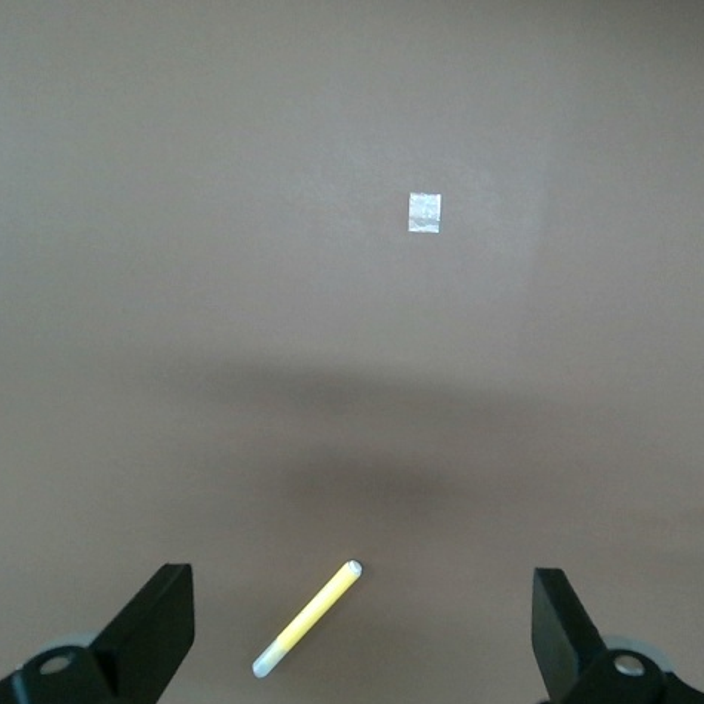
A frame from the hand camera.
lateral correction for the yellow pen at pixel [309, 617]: left
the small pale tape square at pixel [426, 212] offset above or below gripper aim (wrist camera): up 153 millimetres
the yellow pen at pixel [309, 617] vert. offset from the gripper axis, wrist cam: down 181 millimetres
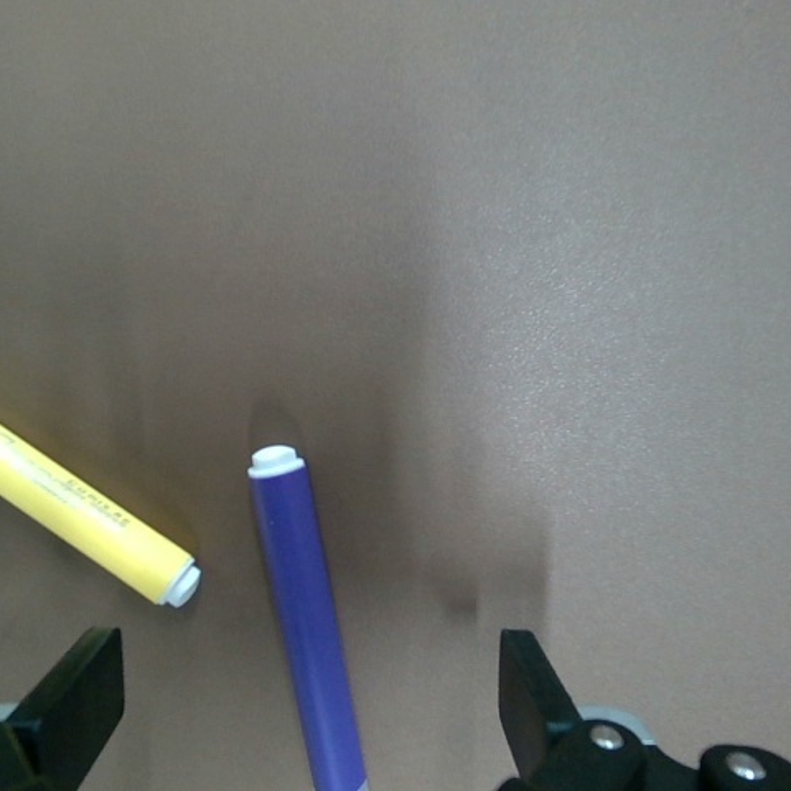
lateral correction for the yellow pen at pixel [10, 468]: left
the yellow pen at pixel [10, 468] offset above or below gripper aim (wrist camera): up 44 millimetres
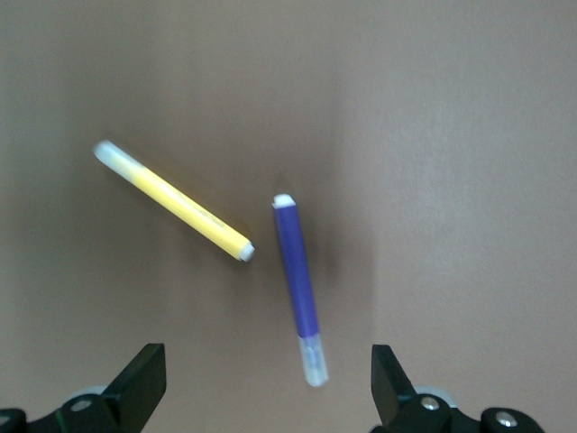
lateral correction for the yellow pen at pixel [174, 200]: left
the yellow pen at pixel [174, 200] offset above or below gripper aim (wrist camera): up 69 millimetres
